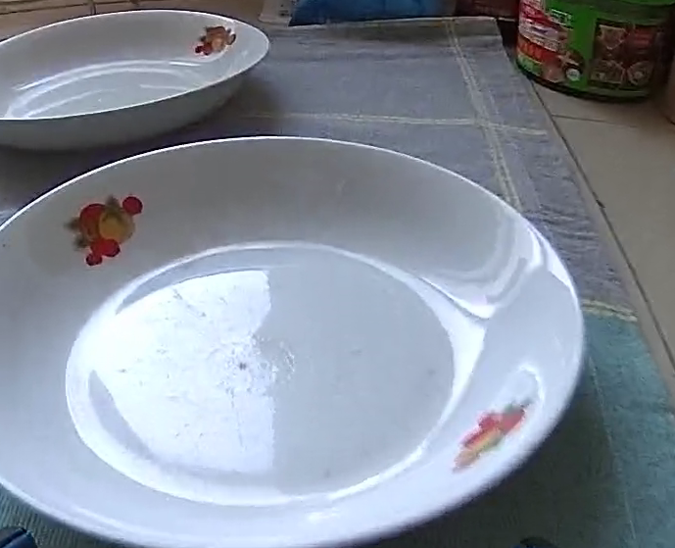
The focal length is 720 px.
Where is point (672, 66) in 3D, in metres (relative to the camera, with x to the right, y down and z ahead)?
(0.204, -0.131, 0.402)

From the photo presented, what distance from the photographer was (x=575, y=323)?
0.615 feet

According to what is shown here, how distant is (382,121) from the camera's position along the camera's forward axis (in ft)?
1.203

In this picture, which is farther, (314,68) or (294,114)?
(314,68)

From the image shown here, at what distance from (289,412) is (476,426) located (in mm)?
51

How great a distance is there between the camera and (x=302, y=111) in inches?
14.77

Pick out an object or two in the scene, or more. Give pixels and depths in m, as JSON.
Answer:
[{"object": "towel", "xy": [379, 90], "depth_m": 0.402}]

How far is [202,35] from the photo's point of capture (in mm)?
422

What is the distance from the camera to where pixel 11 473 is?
14.4 cm

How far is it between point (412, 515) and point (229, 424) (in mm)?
72

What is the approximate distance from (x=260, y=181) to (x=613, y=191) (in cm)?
16.7

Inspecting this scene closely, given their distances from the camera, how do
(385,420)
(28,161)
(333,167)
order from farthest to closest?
1. (28,161)
2. (333,167)
3. (385,420)

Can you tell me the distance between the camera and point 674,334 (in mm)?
238

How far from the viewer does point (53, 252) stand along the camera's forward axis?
22.9 centimetres

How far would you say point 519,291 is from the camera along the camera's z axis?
0.702ft

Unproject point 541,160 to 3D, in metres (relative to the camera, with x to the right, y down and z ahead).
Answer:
(0.096, -0.055, 0.336)

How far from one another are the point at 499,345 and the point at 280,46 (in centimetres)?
32.4

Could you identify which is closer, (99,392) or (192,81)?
(99,392)
